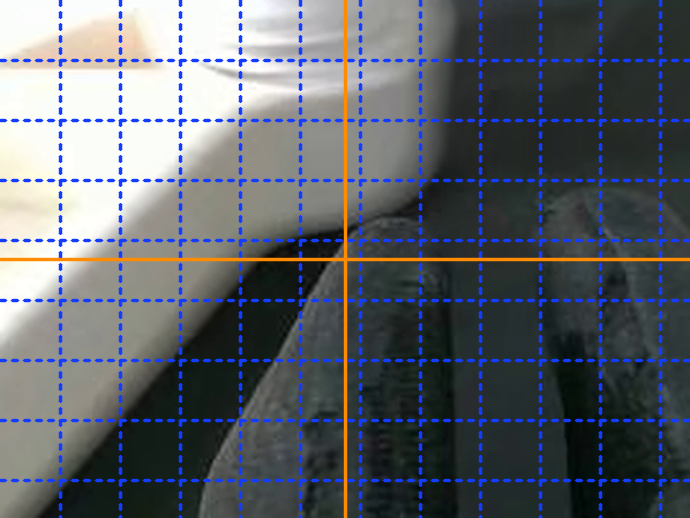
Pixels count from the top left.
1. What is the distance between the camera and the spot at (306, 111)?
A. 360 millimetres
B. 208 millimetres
B
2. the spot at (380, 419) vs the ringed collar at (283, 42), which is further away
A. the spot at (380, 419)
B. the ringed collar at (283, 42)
B
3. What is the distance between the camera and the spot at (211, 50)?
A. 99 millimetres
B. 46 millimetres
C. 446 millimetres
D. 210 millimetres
D
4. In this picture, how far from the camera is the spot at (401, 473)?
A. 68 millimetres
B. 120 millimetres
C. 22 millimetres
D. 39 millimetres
A
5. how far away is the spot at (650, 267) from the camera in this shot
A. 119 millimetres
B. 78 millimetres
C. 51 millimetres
B
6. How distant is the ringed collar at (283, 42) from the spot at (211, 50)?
16 millimetres
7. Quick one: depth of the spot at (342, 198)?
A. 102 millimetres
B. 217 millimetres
B
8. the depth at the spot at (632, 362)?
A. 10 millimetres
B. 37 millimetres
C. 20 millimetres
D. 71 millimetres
D
